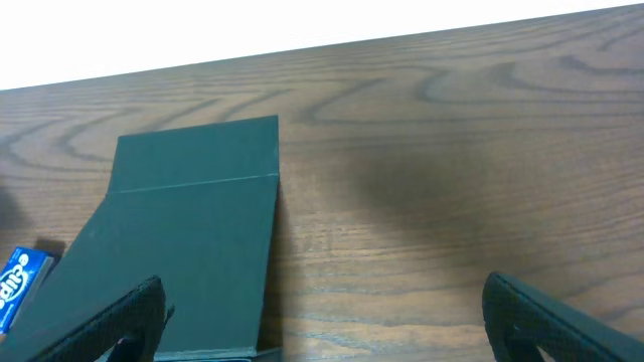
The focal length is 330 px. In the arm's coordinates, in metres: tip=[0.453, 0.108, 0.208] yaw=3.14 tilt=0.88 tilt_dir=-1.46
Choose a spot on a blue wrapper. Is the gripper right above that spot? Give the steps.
Blue wrapper: pixel (27, 260)
Spot straight below the gripper: (352, 321)
Error right in the picture ≈ -0.323 m
Error up in the picture ≈ 0.054 m
Picture right, in the arm's axes = (cos(yaw), sin(yaw)) = (cos(3.14), sin(3.14)) = (-1.000, 0.002)
Picture up, in the arm's axes = (-sin(yaw), cos(yaw)) = (-0.002, -1.000)
Move = error right × picture right + error up × picture up = -0.323 × (-1.000, 0.002) + 0.054 × (-0.002, -1.000) = (0.323, -0.055) m
Target = tip + move = (0.453, 0.108) + (0.323, -0.055) = (0.776, 0.053) m
Distance to move = √(0.323² + (-0.055)²) = 0.328 m
Lined up (within 0.02 m)? 0.328 ≥ 0.02, so no
